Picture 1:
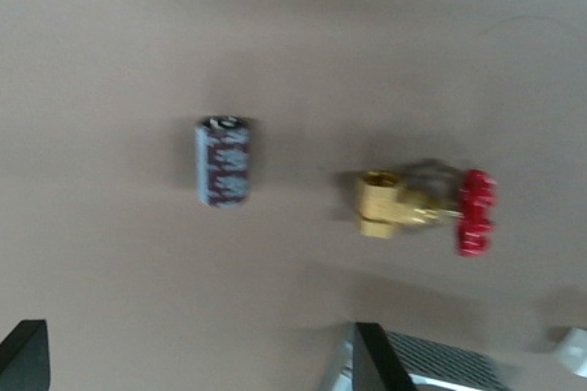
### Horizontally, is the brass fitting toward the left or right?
right

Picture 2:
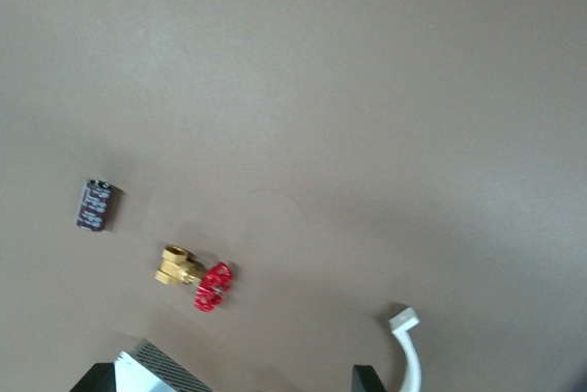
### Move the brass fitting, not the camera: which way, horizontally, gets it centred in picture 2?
right

